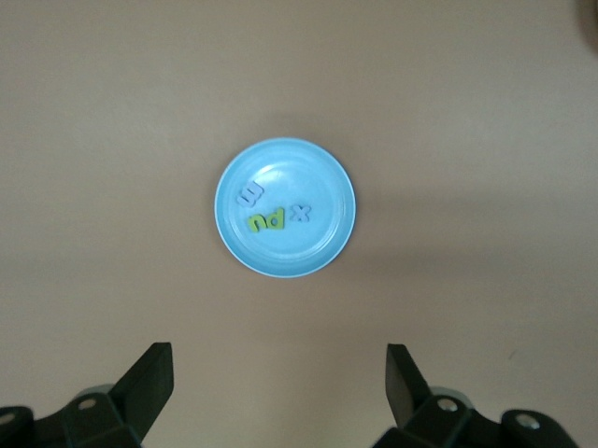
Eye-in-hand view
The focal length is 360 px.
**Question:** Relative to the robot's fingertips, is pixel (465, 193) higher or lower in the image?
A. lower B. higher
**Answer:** B. higher

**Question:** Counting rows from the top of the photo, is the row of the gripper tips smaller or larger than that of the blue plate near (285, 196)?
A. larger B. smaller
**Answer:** A. larger

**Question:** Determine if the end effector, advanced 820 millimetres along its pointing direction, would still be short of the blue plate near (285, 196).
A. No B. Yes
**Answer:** A. No

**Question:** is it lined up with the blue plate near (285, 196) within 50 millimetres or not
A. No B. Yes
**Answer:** A. No

